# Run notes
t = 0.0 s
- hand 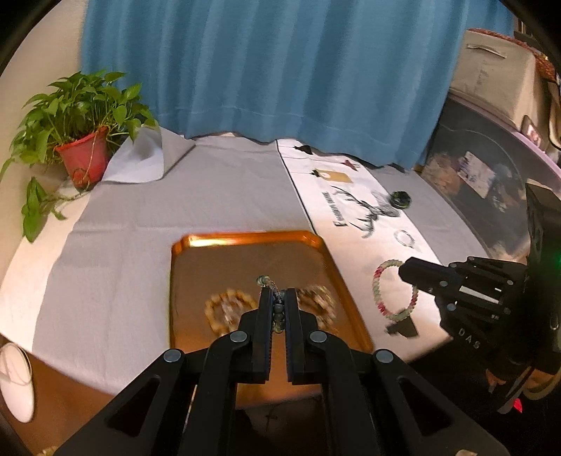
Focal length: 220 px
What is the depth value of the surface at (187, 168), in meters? 0.491 m
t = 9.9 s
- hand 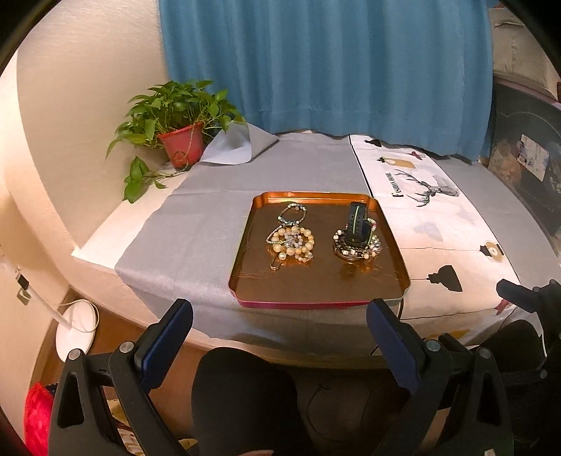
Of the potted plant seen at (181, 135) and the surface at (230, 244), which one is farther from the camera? the potted plant seen at (181, 135)
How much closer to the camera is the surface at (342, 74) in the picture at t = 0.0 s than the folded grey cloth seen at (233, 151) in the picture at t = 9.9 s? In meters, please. 0.182 m
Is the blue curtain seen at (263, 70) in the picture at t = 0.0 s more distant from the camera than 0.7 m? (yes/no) no
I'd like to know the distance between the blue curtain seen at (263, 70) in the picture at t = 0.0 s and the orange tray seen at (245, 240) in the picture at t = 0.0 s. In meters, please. 0.495 m
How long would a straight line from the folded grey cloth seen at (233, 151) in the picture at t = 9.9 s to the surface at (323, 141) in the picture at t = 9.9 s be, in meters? 0.317 m
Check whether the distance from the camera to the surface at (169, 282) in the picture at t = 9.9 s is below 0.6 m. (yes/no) yes
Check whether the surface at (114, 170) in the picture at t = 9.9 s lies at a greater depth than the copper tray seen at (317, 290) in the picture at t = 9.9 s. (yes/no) yes
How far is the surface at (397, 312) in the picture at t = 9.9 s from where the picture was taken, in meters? 0.250 m
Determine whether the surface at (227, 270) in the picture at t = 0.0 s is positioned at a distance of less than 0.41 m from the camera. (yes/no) yes
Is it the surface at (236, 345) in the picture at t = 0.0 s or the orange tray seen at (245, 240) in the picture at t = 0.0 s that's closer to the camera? the surface at (236, 345) in the picture at t = 0.0 s
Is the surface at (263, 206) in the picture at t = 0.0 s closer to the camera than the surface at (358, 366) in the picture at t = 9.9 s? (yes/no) yes
